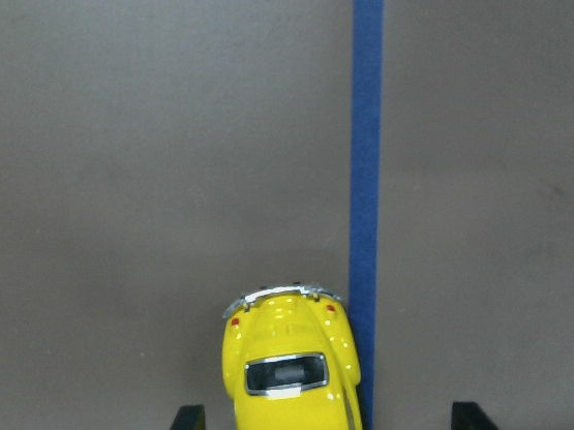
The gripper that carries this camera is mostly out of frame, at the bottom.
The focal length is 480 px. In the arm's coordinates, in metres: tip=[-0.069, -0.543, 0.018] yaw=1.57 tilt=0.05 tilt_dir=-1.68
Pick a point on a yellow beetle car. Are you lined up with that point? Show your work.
Yellow beetle car: pixel (290, 356)
Where the gripper would land: (326, 421)
Offset right in the image ≈ -0.011 m
Offset up in the image ≈ 0.024 m
Image right, in the arm's axes = (cos(yaw), sin(yaw)) = (cos(1.57), sin(1.57)) = (0.001, 1.000)
Image up, in the arm's axes = (-sin(yaw), cos(yaw)) = (-1.000, 0.001)
Move = offset right · image right + offset up · image up = -0.011 · (0.001, 1.000) + 0.024 · (-1.000, 0.001) = (-0.024, -0.011) m
Target = tip + move = (-0.069, -0.543) + (-0.024, -0.011) = (-0.093, -0.554) m
Length of the move = √((-0.024)² + (-0.011)²) = 0.026 m
Lined up (within 0.02 m)? 0.026 ≥ 0.02, so no
